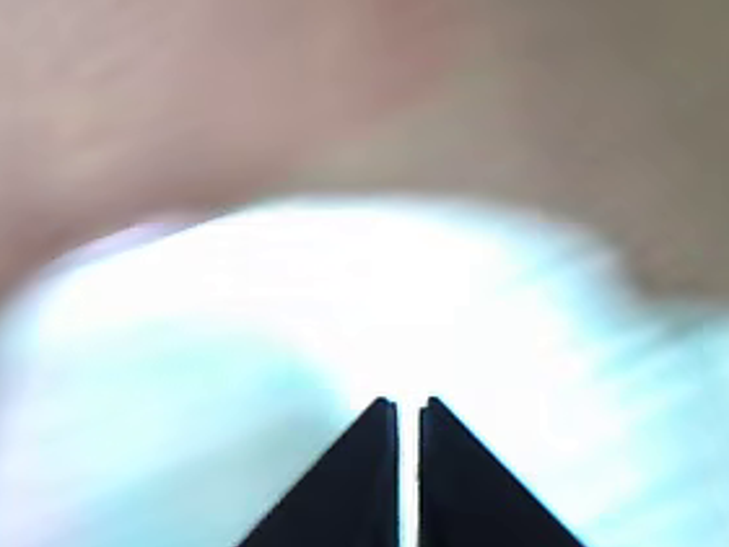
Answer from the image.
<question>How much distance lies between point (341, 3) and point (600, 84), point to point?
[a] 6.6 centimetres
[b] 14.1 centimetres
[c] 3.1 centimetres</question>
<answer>[a]</answer>
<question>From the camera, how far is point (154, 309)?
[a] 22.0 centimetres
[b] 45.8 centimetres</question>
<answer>[a]</answer>
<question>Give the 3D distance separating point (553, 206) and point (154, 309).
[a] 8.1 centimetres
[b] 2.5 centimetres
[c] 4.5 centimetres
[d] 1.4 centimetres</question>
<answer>[a]</answer>
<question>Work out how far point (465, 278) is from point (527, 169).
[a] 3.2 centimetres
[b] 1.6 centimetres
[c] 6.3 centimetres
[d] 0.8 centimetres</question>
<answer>[a]</answer>
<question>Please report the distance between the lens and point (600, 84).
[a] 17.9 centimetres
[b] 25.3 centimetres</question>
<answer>[b]</answer>
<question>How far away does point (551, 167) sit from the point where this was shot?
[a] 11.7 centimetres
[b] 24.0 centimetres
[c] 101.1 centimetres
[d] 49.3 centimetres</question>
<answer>[b]</answer>
